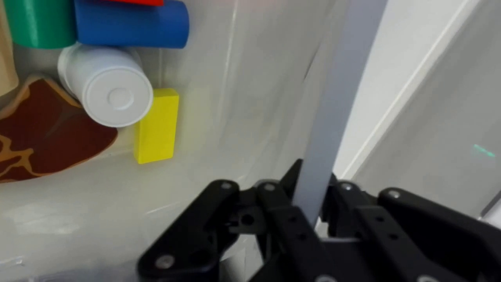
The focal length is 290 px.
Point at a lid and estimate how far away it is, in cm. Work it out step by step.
Location: (117, 97)
Edge pixels: (86, 111), (150, 83)
Size in pixels = √((150 - 86)² + (111 - 83)²) = 70 px
True size ≈ 3.7 cm
Depth = focal length × true size / size in pixels = 290 × 3.7 / 70 = 15.3 cm
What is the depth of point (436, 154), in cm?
25.3
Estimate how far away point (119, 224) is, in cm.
28.1
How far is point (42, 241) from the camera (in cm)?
24.5
